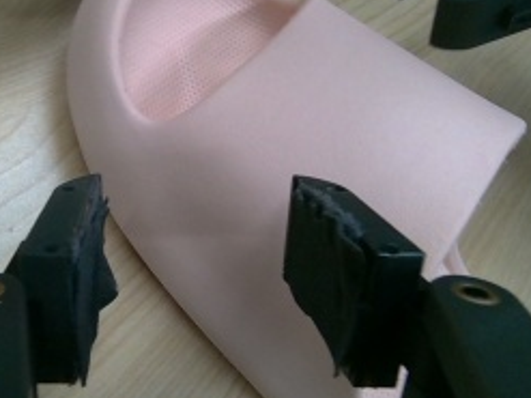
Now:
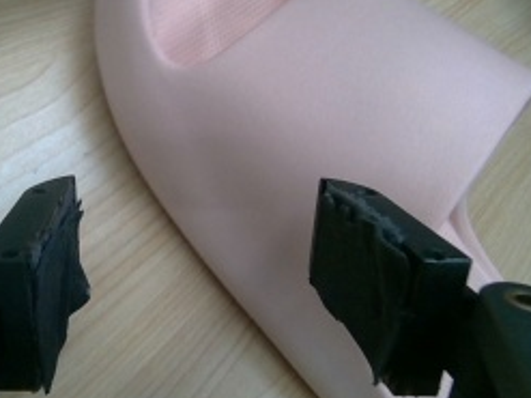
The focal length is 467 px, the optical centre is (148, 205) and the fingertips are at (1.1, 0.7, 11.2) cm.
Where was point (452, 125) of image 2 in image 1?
[432, 181]
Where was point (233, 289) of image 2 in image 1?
[215, 340]
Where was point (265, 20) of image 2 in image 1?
[243, 66]
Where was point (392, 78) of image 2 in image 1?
[370, 130]
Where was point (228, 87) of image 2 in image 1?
[204, 142]
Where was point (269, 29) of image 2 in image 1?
[247, 77]
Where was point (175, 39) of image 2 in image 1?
[149, 90]
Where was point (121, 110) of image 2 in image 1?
[95, 164]
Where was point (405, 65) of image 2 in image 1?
[382, 116]
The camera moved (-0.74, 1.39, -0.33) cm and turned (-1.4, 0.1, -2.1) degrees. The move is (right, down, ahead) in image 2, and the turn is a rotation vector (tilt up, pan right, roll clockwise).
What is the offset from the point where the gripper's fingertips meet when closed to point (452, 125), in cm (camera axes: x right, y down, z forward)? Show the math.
In image 1: (432, 181)
Lens distortion: small
With the camera's turn undone = (432, 181) rotated by (1.4, -0.1, 2.1) degrees = (432, 180)
Disparity in y = 180 - 125 = 55 px
Pixels from centre = 180 - 205 = -25 px
Depth = (focal length * move down - pixels from centre * move ahead) / disparity = (467 * 1.39 - (-25) * (-0.33)) / 55 = (649.13 - 8.25) / 55 = 640.88 / 55 = 11.7 cm
Right of the camera = (x - centre x) * depth / focal length = (452 - 148) * 11.7 / 467 = 7.6 cm
Down from the camera = (y - centre y) * depth / focal length = (125 - 205) * 11.7 / 467 = -2.0 cm
Offset = (right, down, depth) - fingertips = (7.6, -2.0, 11.7) - (1.1, 0.7, 11.2) = (6.5, -2.7, 0.5) cm
Would the fingertips close on that exact spot? no
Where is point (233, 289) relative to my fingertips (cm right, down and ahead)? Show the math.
In image 1: (215, 340)
Lens distortion: small
With the camera's turn undone = (215, 340) rotated by (1.4, -0.1, 2.1) degrees = (209, 330)
Disparity in y = 330 - 289 = 41 px
Pixels from centre = 330 - 205 = 125 px
Depth = (focal length * move down - pixels from centre * move ahead) / disparity = (467 * 1.39 - 125 * (-0.33)) / 41 = (649.13 - (-41.25)) / 41 = 690.38 / 41 = 16.8 cm
Right of the camera = (x - centre x) * depth / focal length = (233 - 148) * 16.8 / 467 = 3.1 cm
Down from the camera = (y - centre y) * depth / focal length = (289 - 205) * 16.8 / 467 = 3.0 cm
Offset = (right, down, depth) - fingertips = (3.1, 3.0, 16.8) - (1.1, 0.7, 11.2) = (2.0, 2.3, 5.6) cm
Would the fingertips close on that exact spot? no
